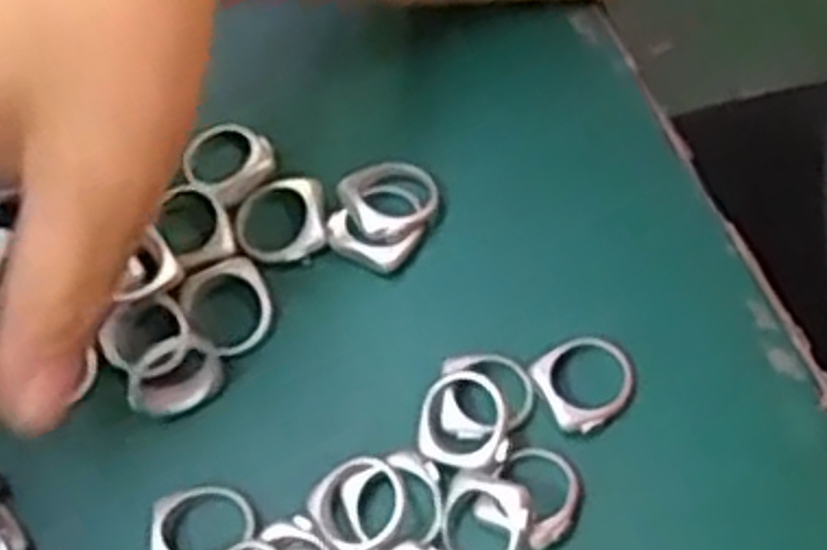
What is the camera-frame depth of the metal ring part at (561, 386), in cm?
30.0
